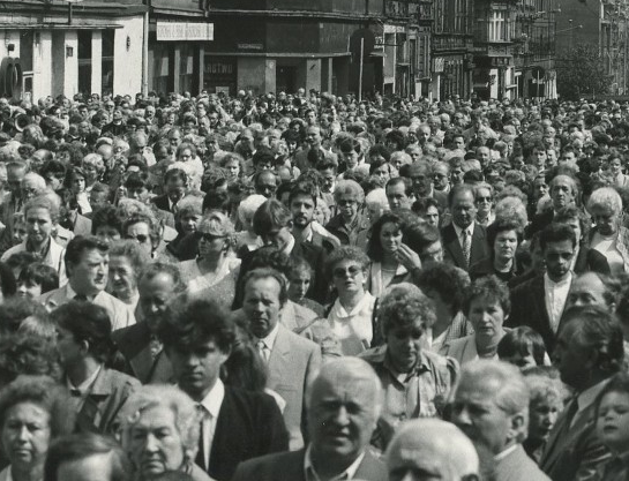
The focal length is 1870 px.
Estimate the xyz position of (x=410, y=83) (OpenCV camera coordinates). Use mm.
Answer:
(4015, -6580, 78349)

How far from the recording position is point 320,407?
613 cm

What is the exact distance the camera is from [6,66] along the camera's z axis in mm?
37571

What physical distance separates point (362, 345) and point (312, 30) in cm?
5287

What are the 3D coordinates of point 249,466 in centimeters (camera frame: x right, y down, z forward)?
(-21, 74, 614)

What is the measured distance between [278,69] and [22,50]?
23.6m

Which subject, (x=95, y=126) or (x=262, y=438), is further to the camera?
(x=95, y=126)

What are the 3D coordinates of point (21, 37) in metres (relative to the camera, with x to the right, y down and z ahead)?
(-6.01, -4.17, 38.49)

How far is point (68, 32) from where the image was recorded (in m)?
41.8

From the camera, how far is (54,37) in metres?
41.0

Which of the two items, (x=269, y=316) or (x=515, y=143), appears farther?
(x=515, y=143)

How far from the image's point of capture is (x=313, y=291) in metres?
10.6

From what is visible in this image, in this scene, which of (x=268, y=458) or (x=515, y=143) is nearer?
(x=268, y=458)

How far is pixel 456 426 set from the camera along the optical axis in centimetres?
597

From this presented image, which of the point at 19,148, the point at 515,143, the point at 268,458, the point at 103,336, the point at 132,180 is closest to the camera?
the point at 268,458

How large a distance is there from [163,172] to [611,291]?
7821 mm

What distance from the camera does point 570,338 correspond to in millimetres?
7222

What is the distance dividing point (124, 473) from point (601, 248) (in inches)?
236

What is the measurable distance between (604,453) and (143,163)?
947 cm

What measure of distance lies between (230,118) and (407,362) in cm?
1977

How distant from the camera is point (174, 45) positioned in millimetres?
53478

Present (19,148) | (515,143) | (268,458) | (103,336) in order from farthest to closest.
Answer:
(515,143)
(19,148)
(103,336)
(268,458)

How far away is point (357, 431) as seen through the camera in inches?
240
